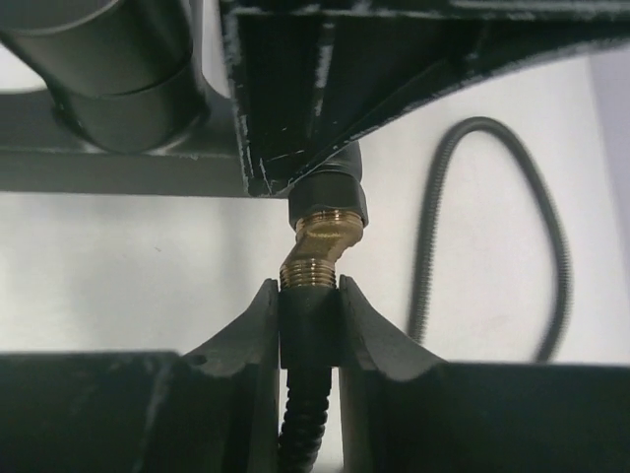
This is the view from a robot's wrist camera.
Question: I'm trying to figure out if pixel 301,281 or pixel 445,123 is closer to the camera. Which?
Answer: pixel 301,281

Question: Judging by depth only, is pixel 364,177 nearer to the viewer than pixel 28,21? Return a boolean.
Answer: false

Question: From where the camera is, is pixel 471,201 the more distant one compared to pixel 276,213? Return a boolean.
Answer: true

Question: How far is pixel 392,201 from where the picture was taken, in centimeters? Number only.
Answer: 32.1

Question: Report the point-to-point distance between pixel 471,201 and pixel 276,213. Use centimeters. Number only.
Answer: 19.7

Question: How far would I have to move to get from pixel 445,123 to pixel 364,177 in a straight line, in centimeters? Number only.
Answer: 11.1

